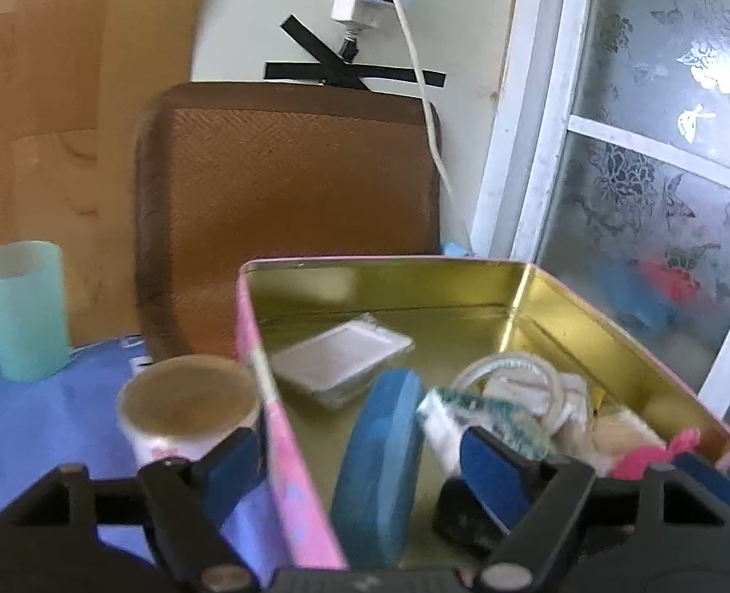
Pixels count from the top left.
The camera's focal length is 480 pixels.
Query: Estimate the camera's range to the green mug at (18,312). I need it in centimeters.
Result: 29.7 cm.
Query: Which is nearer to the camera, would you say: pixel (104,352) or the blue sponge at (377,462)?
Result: The blue sponge at (377,462), by the look of it.
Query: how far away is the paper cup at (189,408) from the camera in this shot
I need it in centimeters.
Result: I'd say 24.3 cm.
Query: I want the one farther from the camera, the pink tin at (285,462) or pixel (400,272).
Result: That would be pixel (400,272).
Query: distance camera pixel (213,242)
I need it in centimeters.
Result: Around 44.4 cm.
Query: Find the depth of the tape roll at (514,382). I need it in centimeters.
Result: 32.8 cm, roughly.
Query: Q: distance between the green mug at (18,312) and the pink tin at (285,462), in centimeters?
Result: Estimated: 25.5 cm.
